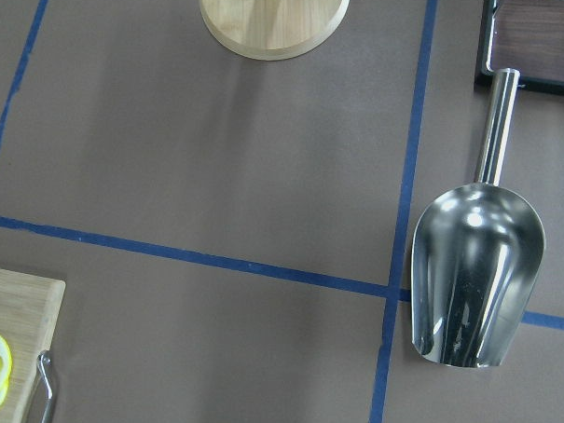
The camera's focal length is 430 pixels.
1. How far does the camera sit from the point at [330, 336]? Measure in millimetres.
I'd say 367 millimetres.
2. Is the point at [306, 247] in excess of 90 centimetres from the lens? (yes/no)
no
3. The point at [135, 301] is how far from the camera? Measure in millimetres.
It's 385 millimetres away.
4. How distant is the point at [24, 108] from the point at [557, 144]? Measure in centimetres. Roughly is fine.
Somewhere around 51 centimetres.
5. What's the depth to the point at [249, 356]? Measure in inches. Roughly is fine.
15 inches from the camera.
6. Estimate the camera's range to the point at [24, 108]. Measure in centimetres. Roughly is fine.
43 centimetres.
